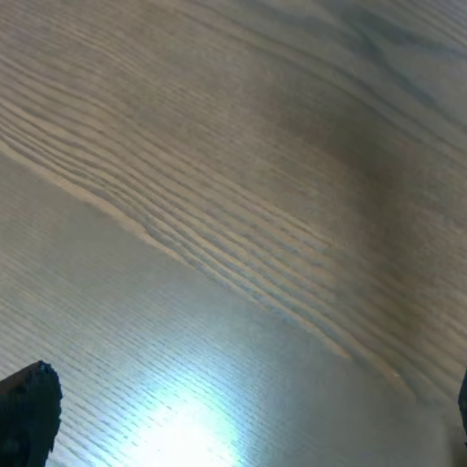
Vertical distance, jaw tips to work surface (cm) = 25.8
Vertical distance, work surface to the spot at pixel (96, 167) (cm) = 0.0
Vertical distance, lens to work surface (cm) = 35.6
